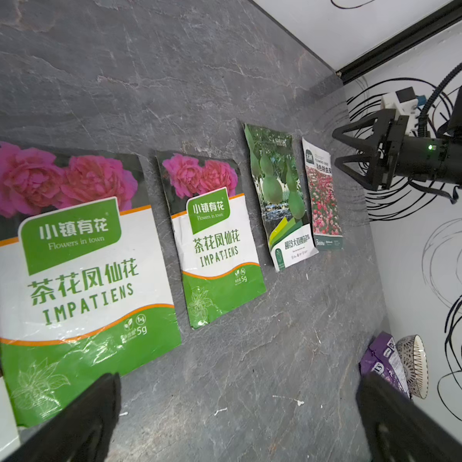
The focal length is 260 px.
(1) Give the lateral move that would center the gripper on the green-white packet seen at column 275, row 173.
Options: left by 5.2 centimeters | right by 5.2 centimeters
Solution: right by 5.2 centimeters
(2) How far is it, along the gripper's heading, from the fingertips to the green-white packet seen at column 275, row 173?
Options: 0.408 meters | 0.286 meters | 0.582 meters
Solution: 0.286 meters
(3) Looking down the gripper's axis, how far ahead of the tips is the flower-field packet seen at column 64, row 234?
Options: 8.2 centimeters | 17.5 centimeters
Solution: 8.2 centimeters
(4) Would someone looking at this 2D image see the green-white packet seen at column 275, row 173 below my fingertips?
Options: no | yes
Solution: no
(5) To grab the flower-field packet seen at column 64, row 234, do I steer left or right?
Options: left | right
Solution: left
